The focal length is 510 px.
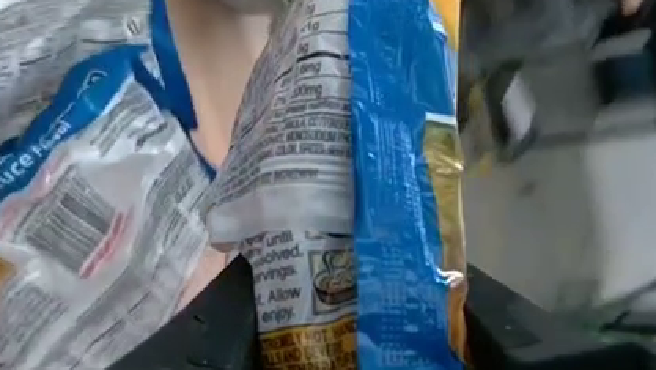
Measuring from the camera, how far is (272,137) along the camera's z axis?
83 millimetres

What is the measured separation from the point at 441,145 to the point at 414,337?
0.027m

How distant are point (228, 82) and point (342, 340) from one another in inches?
9.65

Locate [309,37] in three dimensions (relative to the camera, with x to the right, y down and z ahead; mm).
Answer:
(-3, -25, 85)

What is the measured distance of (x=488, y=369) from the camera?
6.6 centimetres

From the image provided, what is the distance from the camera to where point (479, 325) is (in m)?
0.072

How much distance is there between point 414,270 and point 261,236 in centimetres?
2.4

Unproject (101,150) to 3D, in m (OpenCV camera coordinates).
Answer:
(-0.079, -0.012, 0.172)

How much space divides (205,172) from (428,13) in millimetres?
158

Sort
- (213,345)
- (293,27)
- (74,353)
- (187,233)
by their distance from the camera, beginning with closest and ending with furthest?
(213,345)
(293,27)
(74,353)
(187,233)

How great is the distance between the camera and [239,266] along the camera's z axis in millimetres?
90

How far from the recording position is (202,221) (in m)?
0.218

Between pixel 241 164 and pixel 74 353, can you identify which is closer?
pixel 241 164

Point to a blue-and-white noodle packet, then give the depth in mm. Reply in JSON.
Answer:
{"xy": [316, 169], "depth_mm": 78}

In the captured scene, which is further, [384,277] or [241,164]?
[241,164]

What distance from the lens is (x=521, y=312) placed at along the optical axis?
7.7 cm

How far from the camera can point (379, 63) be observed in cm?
7.9

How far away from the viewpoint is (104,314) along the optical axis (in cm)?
17.7
